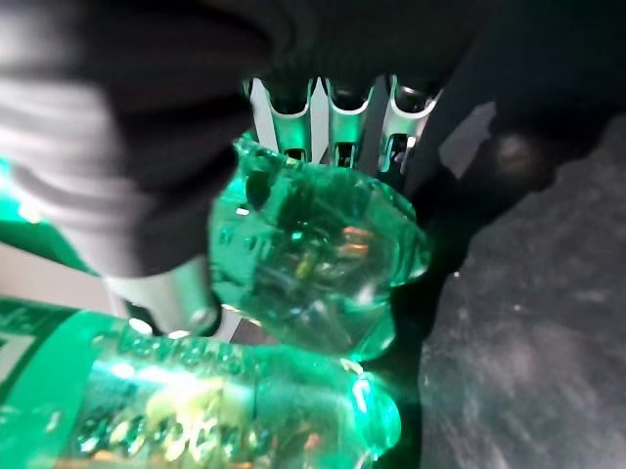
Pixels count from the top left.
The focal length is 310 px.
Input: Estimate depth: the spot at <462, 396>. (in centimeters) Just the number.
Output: 10.4
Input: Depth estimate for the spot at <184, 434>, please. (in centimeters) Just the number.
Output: 8.0
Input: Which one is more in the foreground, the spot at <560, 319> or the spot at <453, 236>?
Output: spot at <560, 319>
